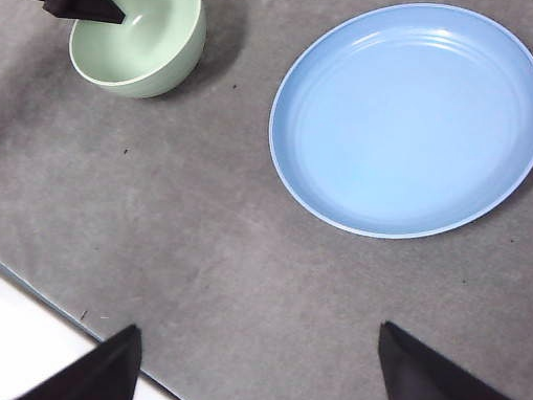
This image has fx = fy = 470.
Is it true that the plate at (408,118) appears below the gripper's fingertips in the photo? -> no
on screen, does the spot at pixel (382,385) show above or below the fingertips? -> below
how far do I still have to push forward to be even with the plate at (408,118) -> ~274 mm
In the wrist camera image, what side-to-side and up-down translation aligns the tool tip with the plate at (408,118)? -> 117 mm right / 16 mm up
